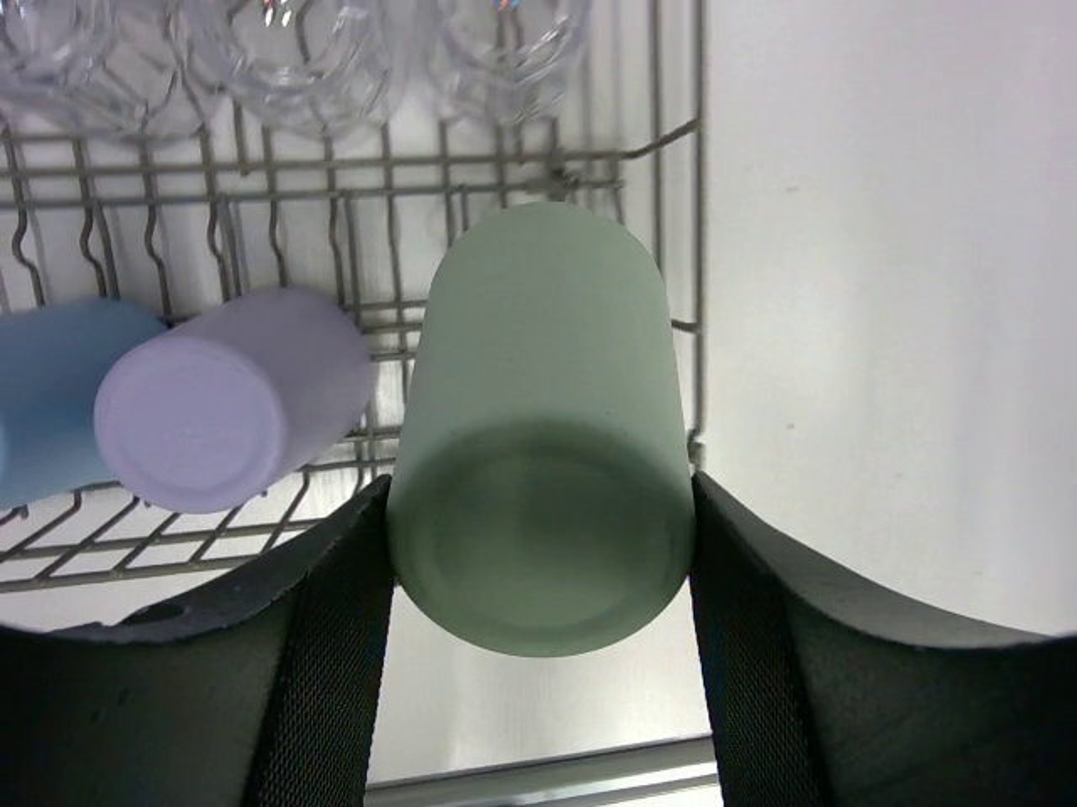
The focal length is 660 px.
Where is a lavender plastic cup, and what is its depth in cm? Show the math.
Location: (233, 399)
Edges: (188, 323), (281, 477)
Size in pixels = sqrt((281 - 188)^2 + (477 - 323)^2) = 180 px
Real size ≈ 6.1 cm
Distance from the camera = focal length * real size / size in pixels = 660 * 6.1 / 180 = 22.4 cm
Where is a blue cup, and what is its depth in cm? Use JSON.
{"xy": [58, 348], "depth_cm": 24.5}
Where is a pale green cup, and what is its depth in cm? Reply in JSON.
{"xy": [541, 496], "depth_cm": 11.9}
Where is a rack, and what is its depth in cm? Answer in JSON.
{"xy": [180, 227], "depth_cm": 32.4}
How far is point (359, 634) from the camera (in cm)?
10.9
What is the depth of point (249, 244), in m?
0.331
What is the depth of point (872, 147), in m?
0.368
